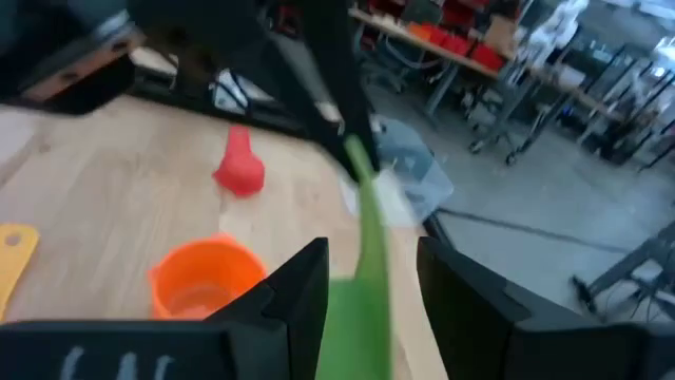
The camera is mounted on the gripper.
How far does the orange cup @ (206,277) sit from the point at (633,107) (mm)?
They're about 5528 mm apart.
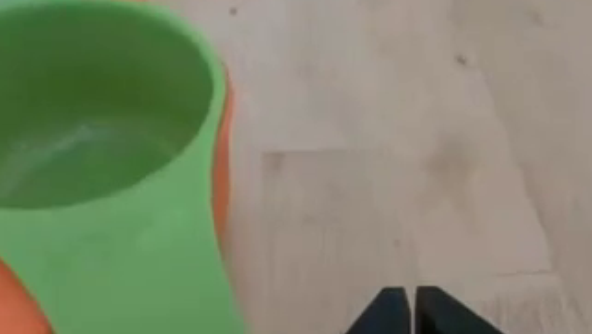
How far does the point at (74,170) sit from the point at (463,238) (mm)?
They're about 122 mm apart.
